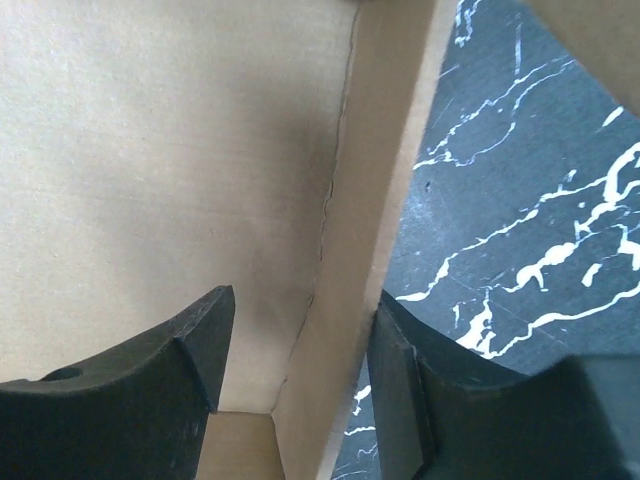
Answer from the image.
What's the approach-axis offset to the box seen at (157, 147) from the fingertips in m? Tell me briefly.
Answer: Approx. 0.047 m.
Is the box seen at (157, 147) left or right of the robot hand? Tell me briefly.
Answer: From what I can see, left.
